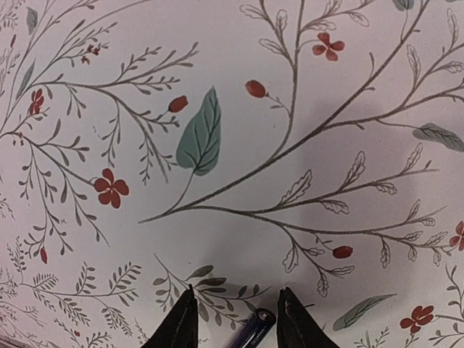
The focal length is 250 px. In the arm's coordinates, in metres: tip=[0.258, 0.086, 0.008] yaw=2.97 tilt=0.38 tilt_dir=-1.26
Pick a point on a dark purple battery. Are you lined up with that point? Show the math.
Dark purple battery: pixel (263, 319)
Spot straight below the gripper: (237, 293)
Error right in the image ≈ 0.012 m
Error up in the image ≈ -0.011 m
Image right, in the arm's axes = (cos(yaw), sin(yaw)) = (cos(2.97), sin(2.97)) = (-0.985, 0.171)
Image up, in the arm's axes = (-sin(yaw), cos(yaw)) = (-0.171, -0.985)
Move = error right * image right + error up * image up = 0.012 * (-0.985, 0.171) + (-0.011) * (-0.171, -0.985) = (-0.010, 0.013) m
Target = tip + move = (0.258, 0.086) + (-0.010, 0.013) = (0.248, 0.099) m
Length of the move = sqrt((-0.010)^2 + 0.013^2) = 0.016 m
Lined up (within 0.02 m)? 0.016 < 0.02, so yes
